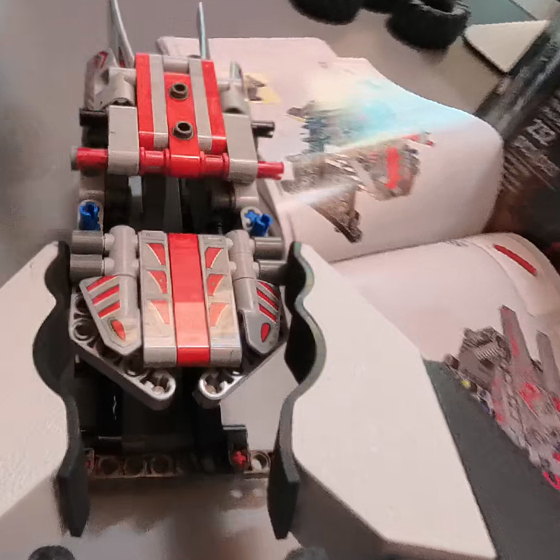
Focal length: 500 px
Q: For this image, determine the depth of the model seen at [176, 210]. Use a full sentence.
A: The photo places the model seen at [176, 210] at a depth of 6.0 inches.
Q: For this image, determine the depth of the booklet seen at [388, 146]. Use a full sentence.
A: The photo places the booklet seen at [388, 146] at a depth of 10.5 inches.
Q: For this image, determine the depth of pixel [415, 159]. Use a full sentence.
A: The photo places pixel [415, 159] at a depth of 10.4 inches.
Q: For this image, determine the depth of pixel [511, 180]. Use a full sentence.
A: The photo places pixel [511, 180] at a depth of 11.1 inches.
